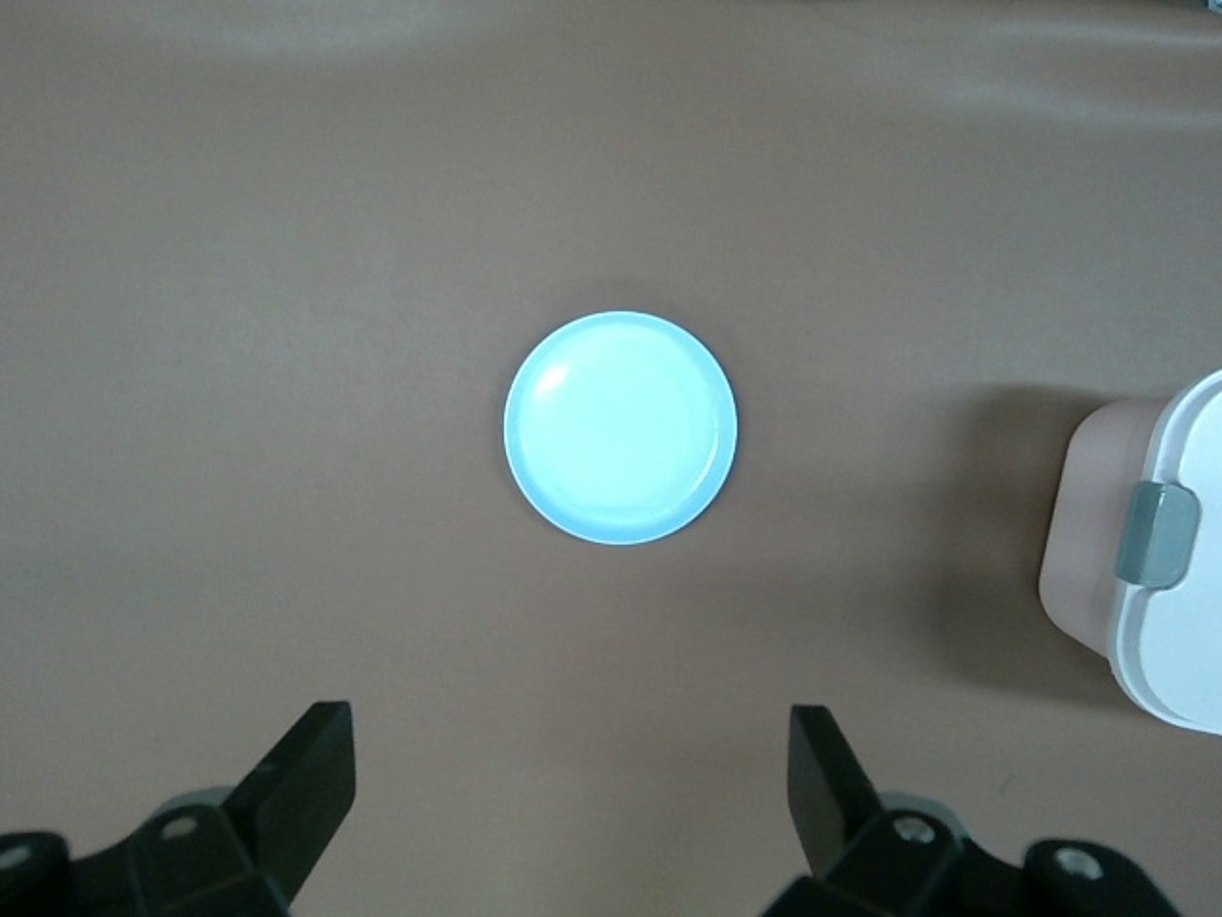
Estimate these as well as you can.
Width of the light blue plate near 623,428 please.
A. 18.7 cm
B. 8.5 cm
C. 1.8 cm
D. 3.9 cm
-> A
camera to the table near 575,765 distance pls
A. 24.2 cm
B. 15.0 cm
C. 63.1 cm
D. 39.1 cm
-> C
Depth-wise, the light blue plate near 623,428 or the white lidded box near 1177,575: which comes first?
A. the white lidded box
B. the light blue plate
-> A
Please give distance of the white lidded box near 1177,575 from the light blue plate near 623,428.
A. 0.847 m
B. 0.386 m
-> B
